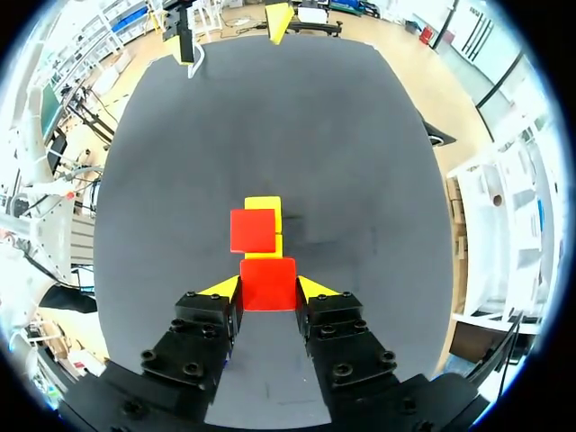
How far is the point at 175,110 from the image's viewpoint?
29.8 cm

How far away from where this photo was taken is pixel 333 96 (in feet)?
0.961

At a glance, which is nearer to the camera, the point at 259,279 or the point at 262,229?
the point at 259,279

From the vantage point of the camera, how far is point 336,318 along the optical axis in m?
0.068

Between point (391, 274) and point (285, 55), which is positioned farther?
point (285, 55)

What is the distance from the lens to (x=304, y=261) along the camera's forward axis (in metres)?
0.234

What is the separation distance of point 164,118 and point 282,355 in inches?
17.75

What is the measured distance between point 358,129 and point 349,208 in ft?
0.462

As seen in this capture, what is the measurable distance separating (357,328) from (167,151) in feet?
1.113

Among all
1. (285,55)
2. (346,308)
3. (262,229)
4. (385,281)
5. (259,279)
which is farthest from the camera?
(285,55)

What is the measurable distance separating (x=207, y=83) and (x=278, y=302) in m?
0.403

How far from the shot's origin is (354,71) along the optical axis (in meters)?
0.313

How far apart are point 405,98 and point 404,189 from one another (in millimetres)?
238

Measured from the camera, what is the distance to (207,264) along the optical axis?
23.5 centimetres

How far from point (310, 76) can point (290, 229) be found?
300 mm

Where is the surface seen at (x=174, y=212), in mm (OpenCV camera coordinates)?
(-149, 6, 252)

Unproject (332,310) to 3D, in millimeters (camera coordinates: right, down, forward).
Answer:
(24, 42, 69)

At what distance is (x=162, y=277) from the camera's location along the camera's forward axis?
0.758 feet

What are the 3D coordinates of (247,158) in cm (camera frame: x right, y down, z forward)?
(-3.9, -7.3, 26.7)

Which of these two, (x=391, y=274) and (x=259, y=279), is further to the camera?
(x=391, y=274)

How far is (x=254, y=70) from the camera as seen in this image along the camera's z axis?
31.4 cm

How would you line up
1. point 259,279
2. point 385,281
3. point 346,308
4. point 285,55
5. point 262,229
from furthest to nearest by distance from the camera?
point 285,55 → point 385,281 → point 262,229 → point 259,279 → point 346,308

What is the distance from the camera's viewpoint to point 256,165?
10.43 inches
